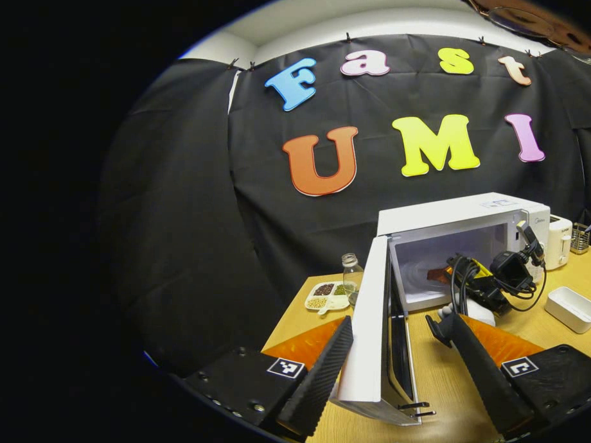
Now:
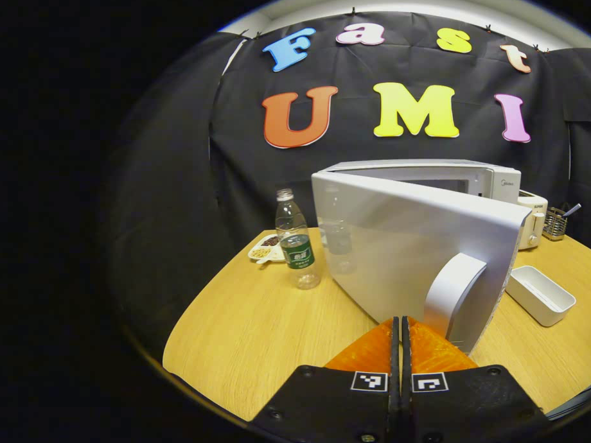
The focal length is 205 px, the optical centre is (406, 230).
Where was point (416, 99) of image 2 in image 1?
[435, 132]
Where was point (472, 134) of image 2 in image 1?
[492, 161]
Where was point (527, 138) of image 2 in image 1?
[541, 157]
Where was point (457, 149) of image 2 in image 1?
[481, 179]
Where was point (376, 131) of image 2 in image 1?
[404, 171]
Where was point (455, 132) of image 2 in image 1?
[476, 162]
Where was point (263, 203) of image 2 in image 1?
[302, 251]
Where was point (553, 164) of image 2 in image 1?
[568, 175]
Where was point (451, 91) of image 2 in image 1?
[465, 119]
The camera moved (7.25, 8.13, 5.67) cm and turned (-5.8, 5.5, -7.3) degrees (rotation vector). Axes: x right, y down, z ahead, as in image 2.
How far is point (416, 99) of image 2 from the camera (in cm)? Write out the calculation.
In image 1: (435, 132)
Lens distortion: too large to triangulate
Depth by eye ~ 70.3 cm
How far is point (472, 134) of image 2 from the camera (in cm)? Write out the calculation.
In image 1: (492, 161)
Lens distortion: too large to triangulate
Depth by eye ~ 79.2 cm
